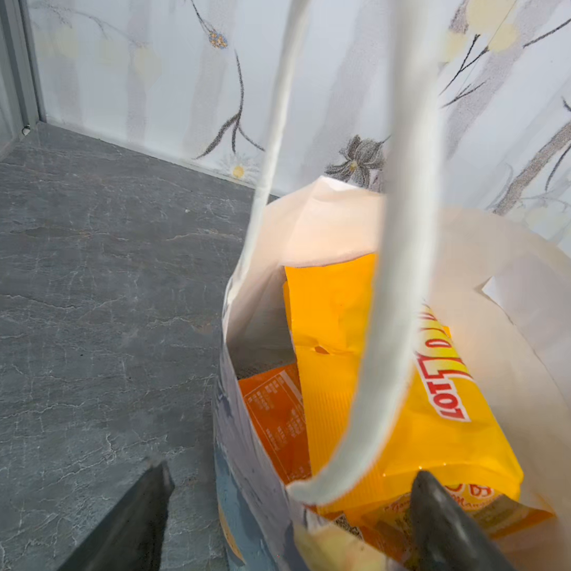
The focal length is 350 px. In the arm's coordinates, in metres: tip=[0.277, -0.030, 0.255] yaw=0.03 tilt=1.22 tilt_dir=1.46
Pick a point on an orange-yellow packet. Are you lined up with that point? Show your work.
Orange-yellow packet: pixel (447, 437)
Where the gripper would land if lowered vertically: (286, 486)
Gap right in the picture ~ 0.071 m
Gap up in the picture ~ 0.023 m
Picture right, in the arm's axes = (cos(yaw), sin(yaw)) = (cos(0.03), sin(0.03)) = (1.000, 0.030)
Picture up, in the arm's axes = (-sin(yaw), cos(yaw)) = (-0.030, 1.000)
Move = gap right * picture right + gap up * picture up = 0.071 * (1.000, 0.030) + 0.023 * (-0.030, 1.000) = (0.070, 0.025) m
New position = tip + move = (0.277, -0.030) + (0.070, 0.025) = (0.347, -0.005) m
Length of the move = sqrt(0.070**2 + 0.025**2) = 0.074 m
Lined up (within 0.02 m)? 0.074 >= 0.02, so no
